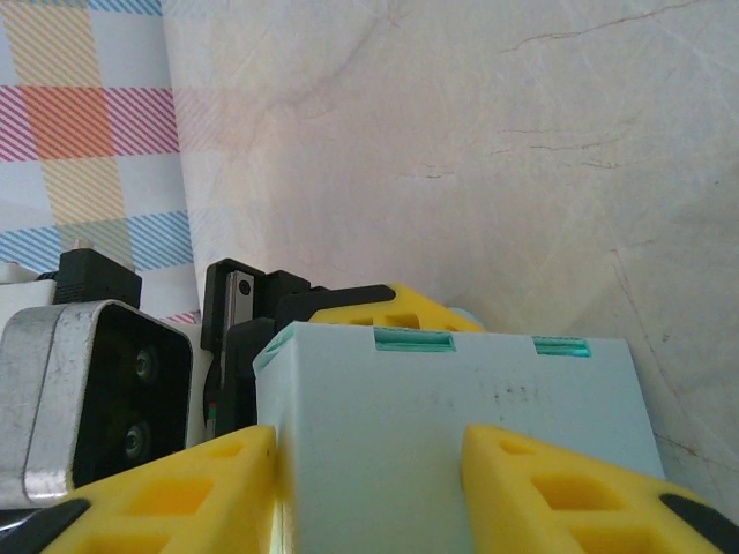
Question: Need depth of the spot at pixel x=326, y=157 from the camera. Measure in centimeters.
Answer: about 26.4 centimeters

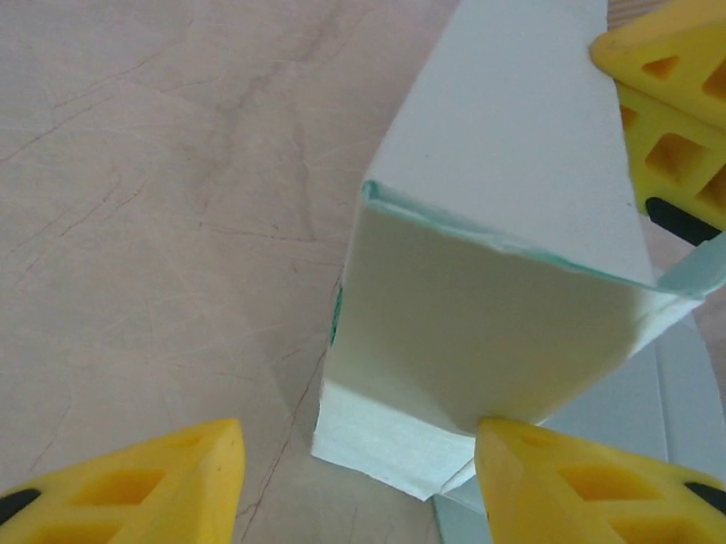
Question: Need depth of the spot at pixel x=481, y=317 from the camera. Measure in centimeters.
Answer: about 6.6 centimeters

